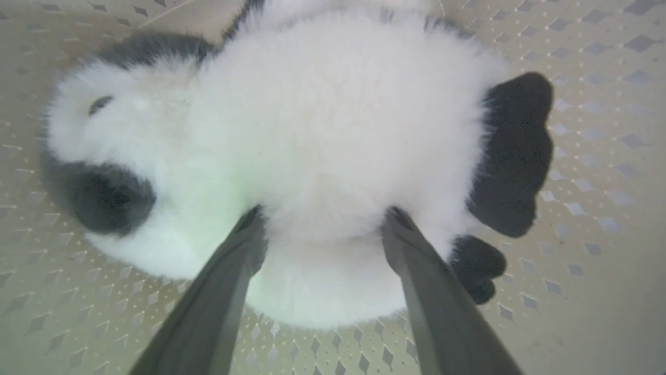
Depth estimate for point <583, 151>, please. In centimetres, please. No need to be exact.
Around 12 centimetres.
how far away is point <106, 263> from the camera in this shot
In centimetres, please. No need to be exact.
Its depth is about 14 centimetres.
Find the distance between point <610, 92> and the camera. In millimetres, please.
Its depth is about 99 millimetres.
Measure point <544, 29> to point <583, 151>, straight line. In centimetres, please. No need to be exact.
roughly 6 centimetres
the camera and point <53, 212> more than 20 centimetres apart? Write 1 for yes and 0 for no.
0
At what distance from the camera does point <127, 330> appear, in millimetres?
Looks like 139 millimetres.
